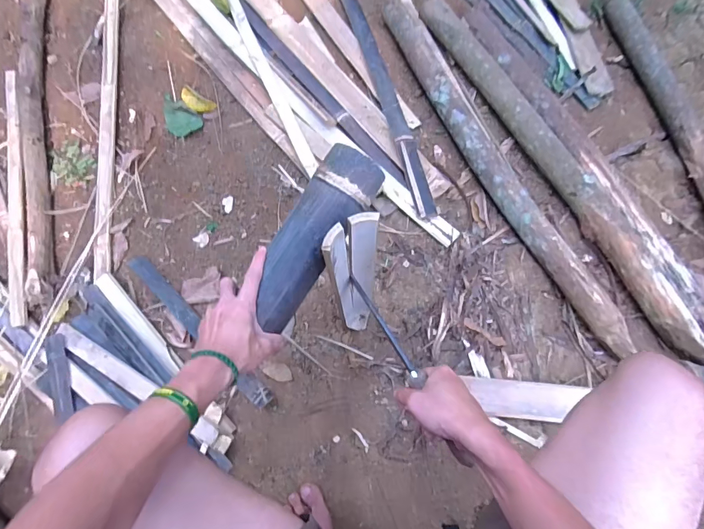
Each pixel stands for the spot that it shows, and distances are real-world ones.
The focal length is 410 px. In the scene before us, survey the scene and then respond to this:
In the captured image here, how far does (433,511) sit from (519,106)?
0.835 metres

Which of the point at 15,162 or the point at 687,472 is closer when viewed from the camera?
the point at 687,472

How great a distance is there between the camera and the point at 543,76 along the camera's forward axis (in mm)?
1008

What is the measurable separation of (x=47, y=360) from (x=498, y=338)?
2.783ft

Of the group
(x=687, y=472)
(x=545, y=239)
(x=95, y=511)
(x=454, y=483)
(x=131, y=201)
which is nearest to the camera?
(x=95, y=511)

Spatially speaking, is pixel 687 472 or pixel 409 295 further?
pixel 409 295

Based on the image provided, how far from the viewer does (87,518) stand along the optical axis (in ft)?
1.006

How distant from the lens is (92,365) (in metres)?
0.773

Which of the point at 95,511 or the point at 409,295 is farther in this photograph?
the point at 409,295

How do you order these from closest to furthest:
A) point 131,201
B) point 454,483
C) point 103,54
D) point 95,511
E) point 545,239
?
point 95,511
point 454,483
point 545,239
point 131,201
point 103,54

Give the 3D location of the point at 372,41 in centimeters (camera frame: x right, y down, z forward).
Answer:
(5.2, -55.9, 102.8)

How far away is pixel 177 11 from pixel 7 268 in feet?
2.415

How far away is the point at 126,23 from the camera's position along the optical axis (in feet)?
3.499

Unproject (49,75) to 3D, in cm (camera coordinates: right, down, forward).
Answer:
(-73.3, -45.6, 99.2)

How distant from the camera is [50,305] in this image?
82.7cm

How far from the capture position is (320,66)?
3.313ft

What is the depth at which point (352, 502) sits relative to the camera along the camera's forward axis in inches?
28.24

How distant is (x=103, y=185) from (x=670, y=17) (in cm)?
144.3

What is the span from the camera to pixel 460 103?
90.8 cm

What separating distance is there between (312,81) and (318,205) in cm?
57.9

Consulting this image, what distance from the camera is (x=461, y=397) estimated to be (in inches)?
17.94

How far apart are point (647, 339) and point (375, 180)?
2.151 ft

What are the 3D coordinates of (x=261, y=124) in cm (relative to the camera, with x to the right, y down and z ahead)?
(-21.0, -32.6, 95.4)
